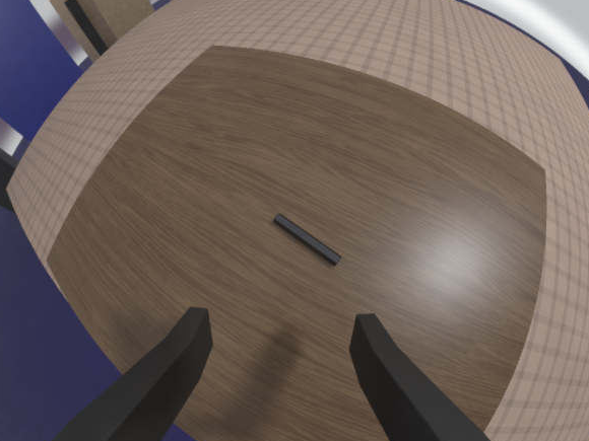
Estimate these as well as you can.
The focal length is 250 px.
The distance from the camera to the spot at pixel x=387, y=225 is 18.7 centimeters.
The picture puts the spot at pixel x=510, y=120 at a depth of 21.9 centimeters.
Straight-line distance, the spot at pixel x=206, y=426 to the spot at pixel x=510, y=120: 47.7 centimeters.
